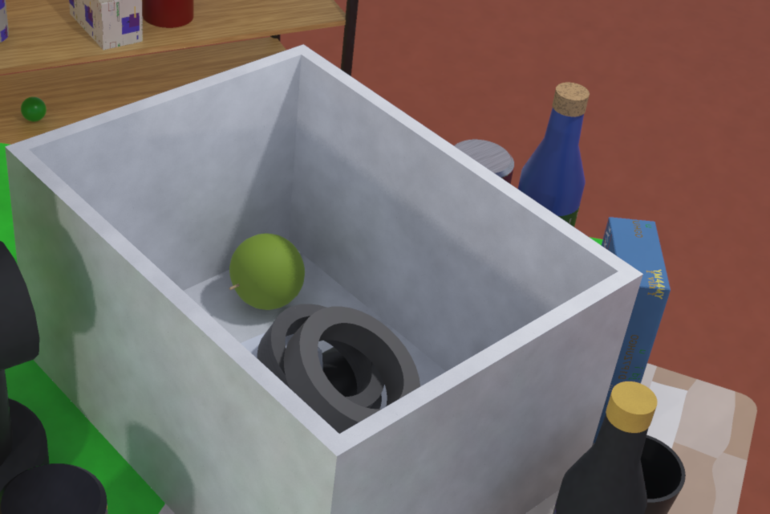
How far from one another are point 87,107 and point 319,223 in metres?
0.979

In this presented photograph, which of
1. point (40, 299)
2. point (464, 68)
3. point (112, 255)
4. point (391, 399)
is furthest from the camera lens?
point (464, 68)

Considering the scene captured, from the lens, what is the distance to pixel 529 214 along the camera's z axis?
0.985 meters

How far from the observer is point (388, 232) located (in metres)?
1.135

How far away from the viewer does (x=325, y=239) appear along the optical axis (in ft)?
3.995

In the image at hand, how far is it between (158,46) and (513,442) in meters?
1.126

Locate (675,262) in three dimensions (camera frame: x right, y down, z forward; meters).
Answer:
(0.589, 0.011, 2.546)

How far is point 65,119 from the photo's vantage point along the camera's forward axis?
2.036 meters

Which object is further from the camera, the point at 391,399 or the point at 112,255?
the point at 391,399

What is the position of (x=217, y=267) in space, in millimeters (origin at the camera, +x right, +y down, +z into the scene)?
(-162, 10, 1214)

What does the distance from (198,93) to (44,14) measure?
3.088 feet

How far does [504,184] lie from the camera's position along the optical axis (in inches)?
39.68

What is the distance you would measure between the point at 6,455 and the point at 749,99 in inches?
97.93

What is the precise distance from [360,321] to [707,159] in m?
2.051

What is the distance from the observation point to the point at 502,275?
1.037 m

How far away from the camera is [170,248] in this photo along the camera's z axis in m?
1.153

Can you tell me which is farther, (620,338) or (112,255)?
(620,338)

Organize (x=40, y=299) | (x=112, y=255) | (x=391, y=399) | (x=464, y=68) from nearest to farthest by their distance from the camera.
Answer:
(x=112, y=255) → (x=391, y=399) → (x=40, y=299) → (x=464, y=68)

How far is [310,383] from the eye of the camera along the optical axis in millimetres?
905

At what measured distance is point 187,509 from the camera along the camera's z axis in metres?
0.971

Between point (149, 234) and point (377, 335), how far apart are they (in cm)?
26.7

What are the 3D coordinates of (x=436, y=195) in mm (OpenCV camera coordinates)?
(44, -52, 1064)

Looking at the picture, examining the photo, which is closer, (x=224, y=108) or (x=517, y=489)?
(x=517, y=489)
